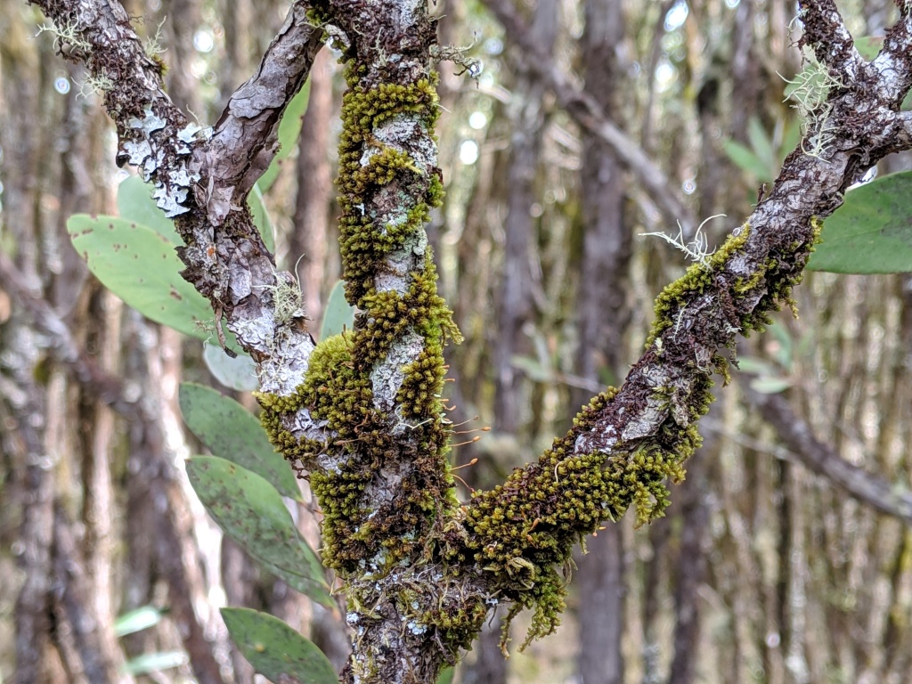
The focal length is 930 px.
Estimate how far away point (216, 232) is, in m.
0.223
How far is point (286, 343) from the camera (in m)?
0.232
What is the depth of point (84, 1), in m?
0.216
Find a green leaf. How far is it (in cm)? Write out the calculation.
Position in the image: (142, 272)
Edges: (74, 215), (236, 345)
Size in pixels = sqrt((236 - 74)**2 + (345 - 215)**2) = 208 px
Actual size ~ 6.0 cm
Depth = focal length * actual size / size in pixels = 930 * 6.0 / 208 = 26.8 cm
